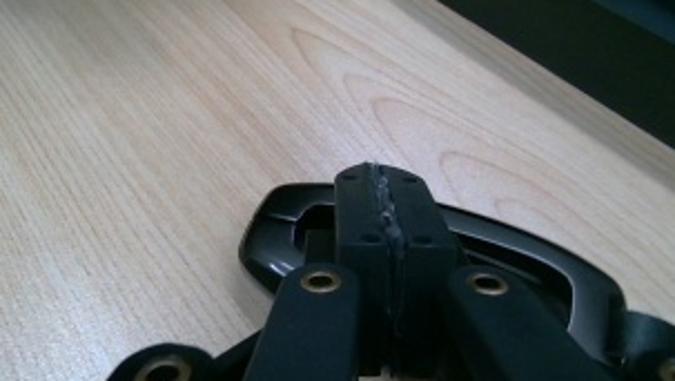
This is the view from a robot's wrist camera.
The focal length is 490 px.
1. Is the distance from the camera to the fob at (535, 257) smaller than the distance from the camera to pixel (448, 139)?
Yes.
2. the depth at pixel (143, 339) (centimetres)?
11.5
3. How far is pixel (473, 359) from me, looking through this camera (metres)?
0.062
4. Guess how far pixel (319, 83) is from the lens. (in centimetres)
16.4
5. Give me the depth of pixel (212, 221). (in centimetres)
13.4
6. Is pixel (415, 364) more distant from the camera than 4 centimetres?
Yes.
